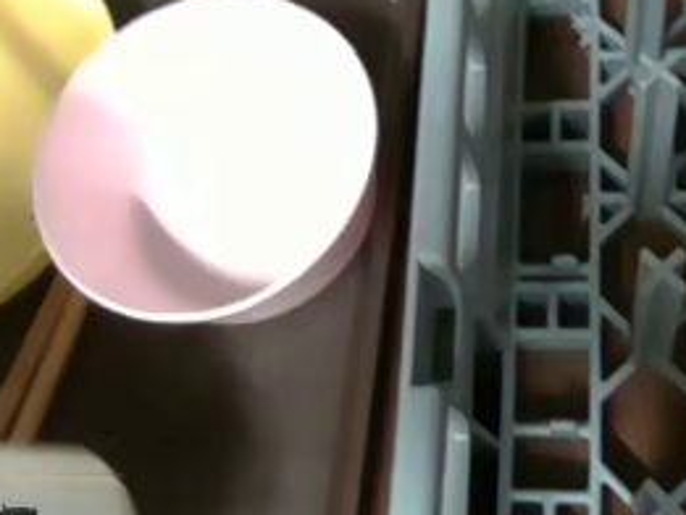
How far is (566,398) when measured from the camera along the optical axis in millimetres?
265

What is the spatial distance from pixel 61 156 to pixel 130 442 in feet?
0.334

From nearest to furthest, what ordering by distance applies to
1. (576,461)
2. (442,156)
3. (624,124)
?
(442,156), (576,461), (624,124)

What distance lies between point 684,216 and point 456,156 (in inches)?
4.26

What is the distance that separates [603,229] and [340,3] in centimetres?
14.8

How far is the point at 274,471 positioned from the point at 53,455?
0.074 meters

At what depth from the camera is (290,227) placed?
0.317 m

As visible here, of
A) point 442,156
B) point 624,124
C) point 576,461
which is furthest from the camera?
point 624,124

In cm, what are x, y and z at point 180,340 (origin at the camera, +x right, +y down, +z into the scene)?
(-5.8, 3.0, 31.8)

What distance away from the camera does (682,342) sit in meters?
0.262

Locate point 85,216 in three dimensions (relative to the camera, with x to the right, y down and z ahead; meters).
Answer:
(-0.087, -0.014, 0.306)

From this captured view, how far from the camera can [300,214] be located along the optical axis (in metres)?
0.318

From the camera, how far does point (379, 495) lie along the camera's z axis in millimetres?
277

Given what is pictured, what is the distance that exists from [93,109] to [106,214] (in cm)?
3.7

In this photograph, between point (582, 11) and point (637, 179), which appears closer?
point (637, 179)

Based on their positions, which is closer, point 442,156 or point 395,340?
point 442,156

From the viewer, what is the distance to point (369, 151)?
26.8 centimetres

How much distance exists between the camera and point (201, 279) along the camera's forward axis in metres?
0.315

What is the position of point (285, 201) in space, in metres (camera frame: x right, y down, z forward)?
(-0.020, -0.021, 0.321)

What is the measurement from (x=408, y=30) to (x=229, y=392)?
0.506 ft

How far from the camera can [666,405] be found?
0.260m

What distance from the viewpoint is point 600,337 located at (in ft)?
0.861
